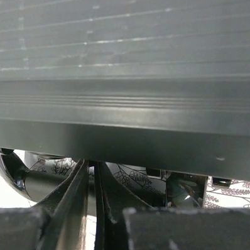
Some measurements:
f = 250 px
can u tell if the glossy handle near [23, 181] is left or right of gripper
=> left
